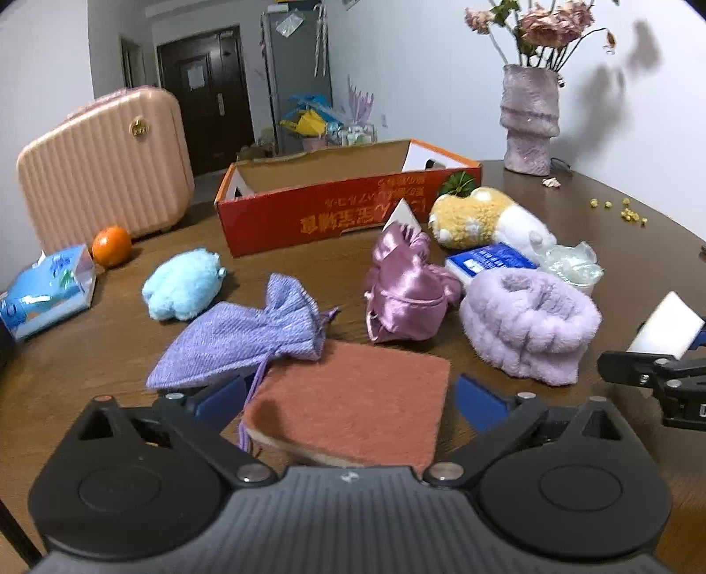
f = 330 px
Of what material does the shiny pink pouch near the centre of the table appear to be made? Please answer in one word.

Satin

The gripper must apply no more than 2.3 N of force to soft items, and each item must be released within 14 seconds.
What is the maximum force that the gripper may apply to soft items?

2.3 N

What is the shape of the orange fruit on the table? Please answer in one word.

Round

what is distance of the rust-topped sponge seen at (353, 398) to the camera
Answer in a sentence.

The picture puts the rust-topped sponge seen at (353, 398) at a depth of 15.7 cm.

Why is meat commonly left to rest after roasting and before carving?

Resting allows the juices to settle within the meat, so that less is lost when it is carved.

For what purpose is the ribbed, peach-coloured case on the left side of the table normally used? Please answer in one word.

Travel

